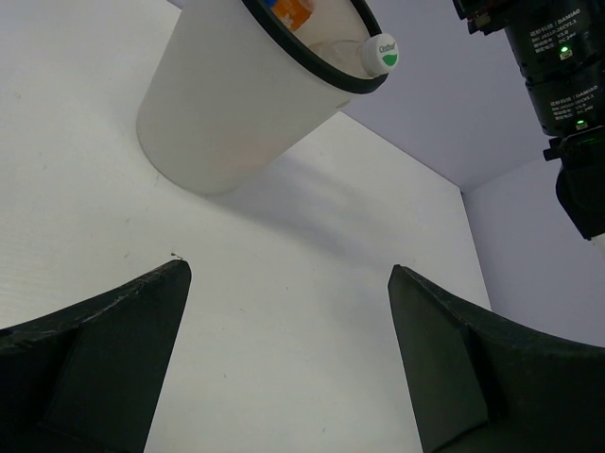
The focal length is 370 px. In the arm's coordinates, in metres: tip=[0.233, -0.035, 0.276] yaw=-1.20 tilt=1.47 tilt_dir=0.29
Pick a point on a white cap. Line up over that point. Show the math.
White cap: pixel (381, 49)
Spot straight below the gripper: (104, 370)
Gap right in the image ≈ 0.085 m
Gap up in the image ≈ 0.230 m
Image right, in the arm's axes = (cos(yaw), sin(yaw)) = (cos(-1.20), sin(-1.20)) = (0.362, -0.932)
Image up, in the arm's axes = (-sin(yaw), cos(yaw)) = (0.932, 0.362)
Move = gap right × image right + gap up × image up = 0.085 × (0.362, -0.932) + 0.230 × (0.932, 0.362) = (0.245, 0.004) m
New position = tip + move = (0.233, -0.035) + (0.245, 0.004) = (0.478, -0.031) m
Length of the move = √(0.245² + 0.004²) = 0.245 m
Lined up before the move (within 0.02 m)? 0.245 ≥ 0.02, so no
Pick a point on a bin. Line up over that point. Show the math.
Bin: pixel (238, 90)
Spot straight below the gripper: (104, 370)
Gap right in the image ≈ 0.005 m
Gap up in the image ≈ 0.203 m
Image right, in the arm's axes = (cos(yaw), sin(yaw)) = (cos(-1.20), sin(-1.20)) = (0.362, -0.932)
Image up, in the arm's axes = (-sin(yaw), cos(yaw)) = (0.932, 0.362)
Move = gap right × image right + gap up × image up = 0.005 × (0.362, -0.932) + 0.203 × (0.932, 0.362) = (0.191, 0.069) m
New position = tip + move = (0.233, -0.035) + (0.191, 0.069) = (0.424, 0.034) m
Length of the move = √(0.191² + 0.069²) = 0.203 m
Lined up before the move (within 0.02 m)? 0.203 ≥ 0.02, so no
